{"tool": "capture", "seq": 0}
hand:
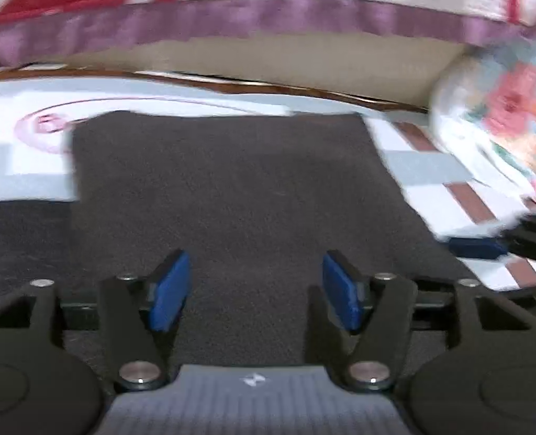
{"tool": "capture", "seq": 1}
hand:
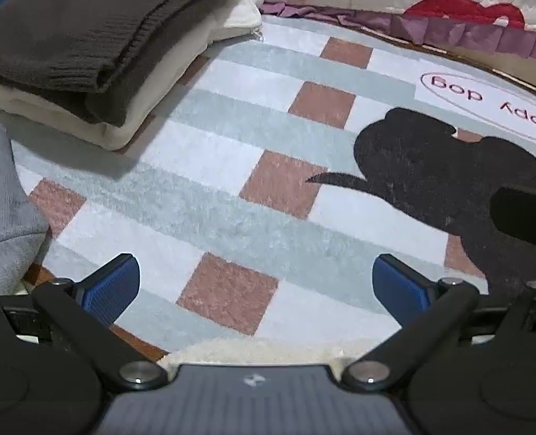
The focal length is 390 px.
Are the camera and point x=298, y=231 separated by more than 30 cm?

yes

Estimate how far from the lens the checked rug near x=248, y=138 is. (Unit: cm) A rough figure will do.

~42 cm

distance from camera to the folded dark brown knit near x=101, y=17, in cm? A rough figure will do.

~33 cm

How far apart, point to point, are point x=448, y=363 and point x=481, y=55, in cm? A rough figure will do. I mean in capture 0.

~56 cm

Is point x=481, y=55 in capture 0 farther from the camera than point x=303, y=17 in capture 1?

no

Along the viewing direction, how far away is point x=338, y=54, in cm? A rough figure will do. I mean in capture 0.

~44 cm

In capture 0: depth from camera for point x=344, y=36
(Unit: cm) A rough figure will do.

~42 cm

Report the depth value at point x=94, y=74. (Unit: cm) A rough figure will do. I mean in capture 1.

~29 cm

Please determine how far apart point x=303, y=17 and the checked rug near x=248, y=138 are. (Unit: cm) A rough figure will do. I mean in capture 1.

~29 cm

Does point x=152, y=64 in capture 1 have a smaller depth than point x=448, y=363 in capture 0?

no

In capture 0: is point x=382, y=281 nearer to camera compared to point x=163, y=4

yes

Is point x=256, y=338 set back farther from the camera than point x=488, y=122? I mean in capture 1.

no

